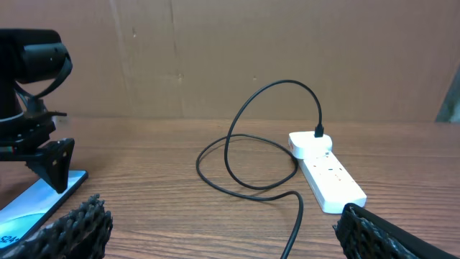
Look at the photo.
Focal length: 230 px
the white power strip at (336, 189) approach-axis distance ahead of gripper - 20.4 centimetres
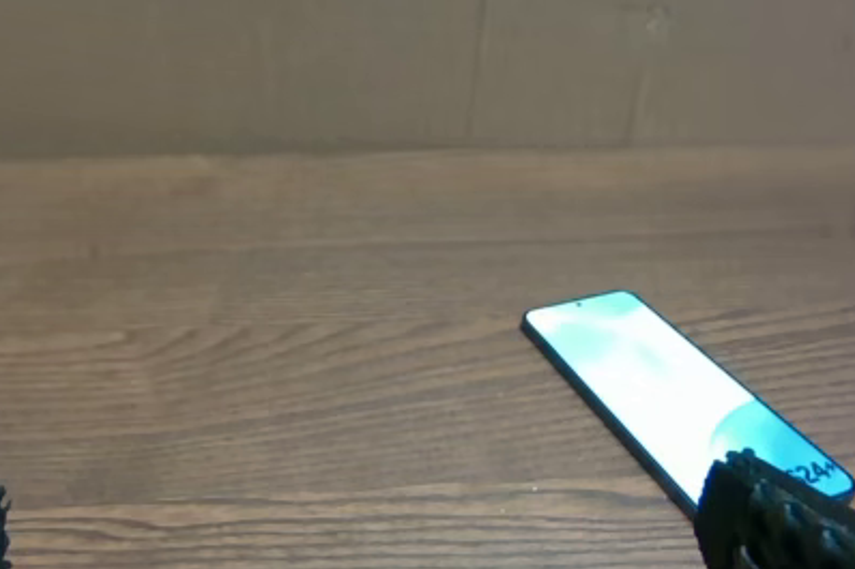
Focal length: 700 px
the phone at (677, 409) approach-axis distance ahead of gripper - 19.6 centimetres
